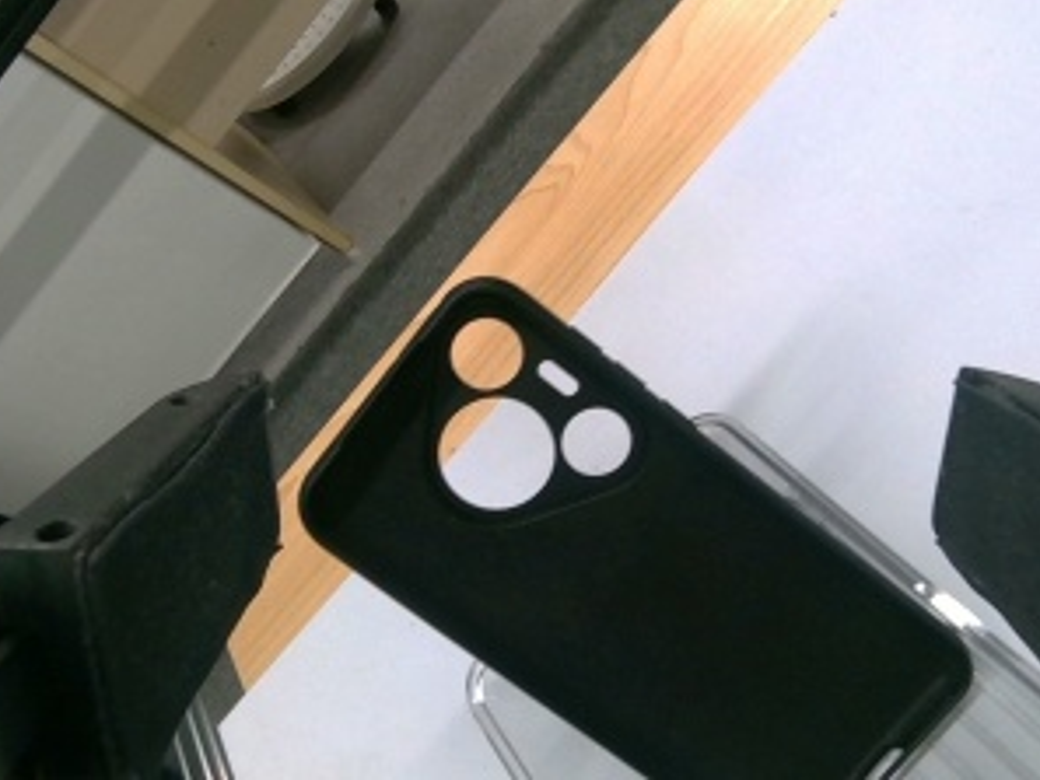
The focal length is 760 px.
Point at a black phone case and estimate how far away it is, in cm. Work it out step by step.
Location: (653, 596)
Edges: (547, 704), (729, 460)
Apparent span = √((729 − 547)² + (704 − 460)²) = 304 px
Actual span ≈ 7.9 cm
Depth = focal length × actual span / apparent span = 760 × 7.9 / 304 = 19.8 cm
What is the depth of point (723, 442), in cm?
26.5
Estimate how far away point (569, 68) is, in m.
1.328
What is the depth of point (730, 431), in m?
0.264
